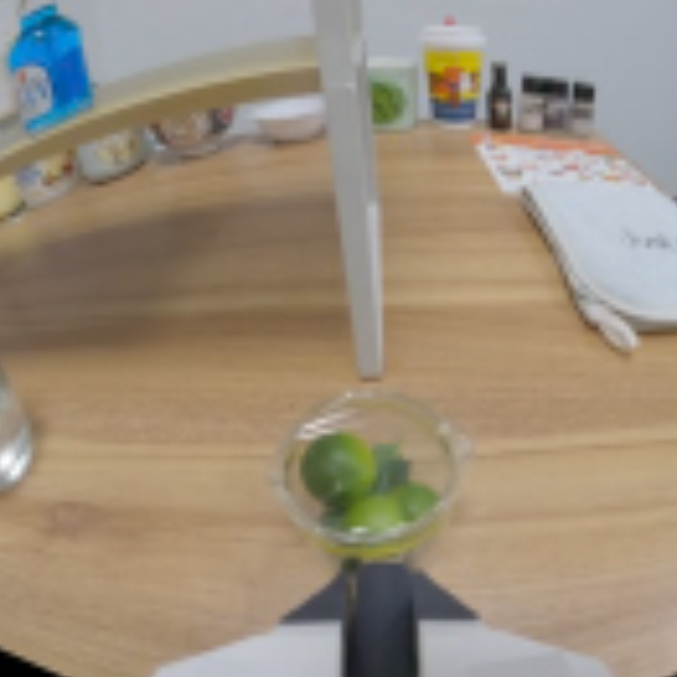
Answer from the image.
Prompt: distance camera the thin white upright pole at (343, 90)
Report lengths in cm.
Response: The depth is 13.7 cm.

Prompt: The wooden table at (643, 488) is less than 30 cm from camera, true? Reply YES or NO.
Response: YES

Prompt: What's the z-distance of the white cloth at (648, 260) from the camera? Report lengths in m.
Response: Around 0.265 m.

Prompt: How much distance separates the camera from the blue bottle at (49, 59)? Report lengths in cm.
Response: I'd say 14.0 cm.

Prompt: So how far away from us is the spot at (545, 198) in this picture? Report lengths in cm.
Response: Looks like 33.2 cm.

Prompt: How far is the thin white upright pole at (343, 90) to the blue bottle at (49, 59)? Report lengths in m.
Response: Approximately 0.142 m.

